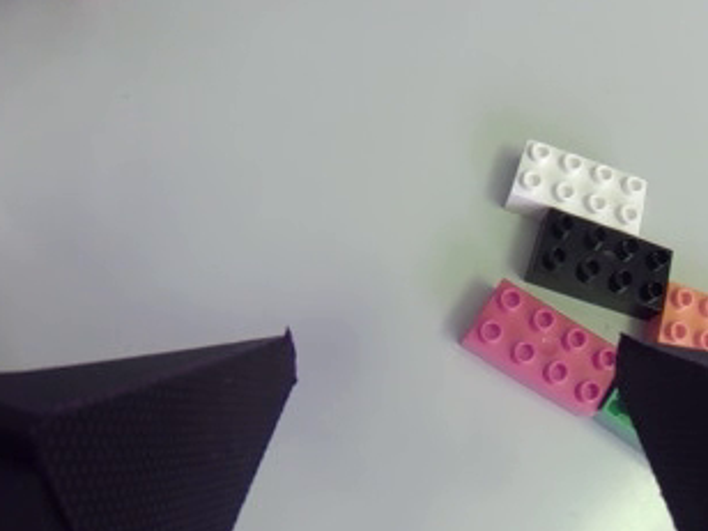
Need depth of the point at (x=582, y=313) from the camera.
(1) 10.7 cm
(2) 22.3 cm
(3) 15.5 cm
(2) 22.3 cm
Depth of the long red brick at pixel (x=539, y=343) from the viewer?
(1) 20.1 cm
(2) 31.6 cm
(1) 20.1 cm
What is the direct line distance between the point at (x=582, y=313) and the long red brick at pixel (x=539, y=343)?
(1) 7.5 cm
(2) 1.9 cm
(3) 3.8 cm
(3) 3.8 cm
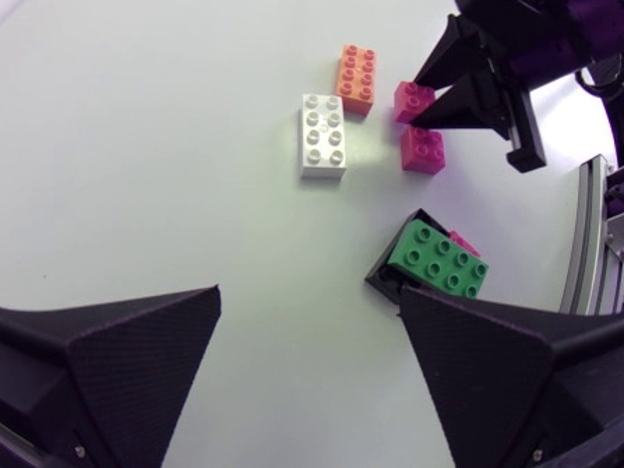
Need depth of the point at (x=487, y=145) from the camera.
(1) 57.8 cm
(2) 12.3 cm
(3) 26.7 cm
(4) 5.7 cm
(3) 26.7 cm
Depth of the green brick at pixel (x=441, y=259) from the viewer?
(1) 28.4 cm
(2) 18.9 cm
(2) 18.9 cm
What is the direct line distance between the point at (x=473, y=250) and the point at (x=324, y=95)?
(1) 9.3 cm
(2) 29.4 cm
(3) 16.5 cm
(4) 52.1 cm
(3) 16.5 cm
